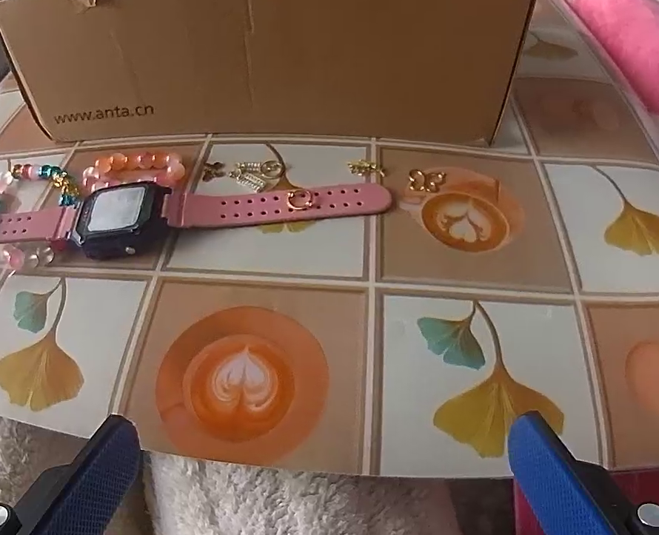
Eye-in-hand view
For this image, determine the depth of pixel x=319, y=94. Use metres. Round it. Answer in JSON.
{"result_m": 0.25}
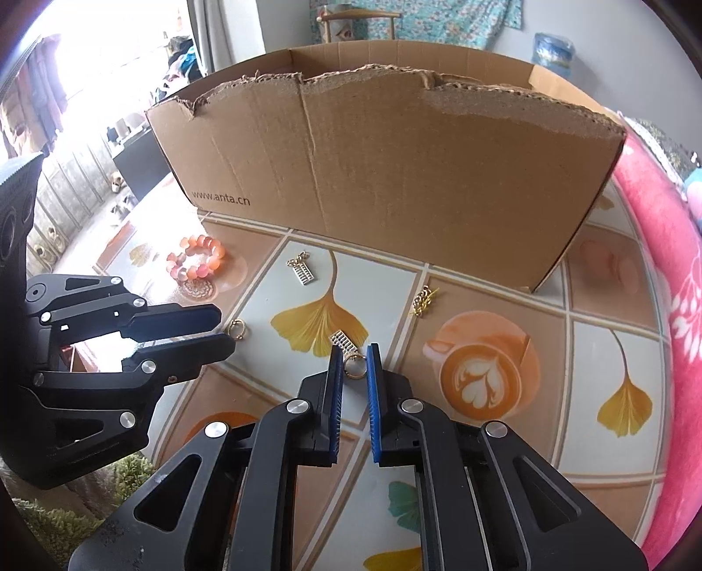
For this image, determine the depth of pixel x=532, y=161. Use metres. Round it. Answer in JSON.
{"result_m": 0.08}
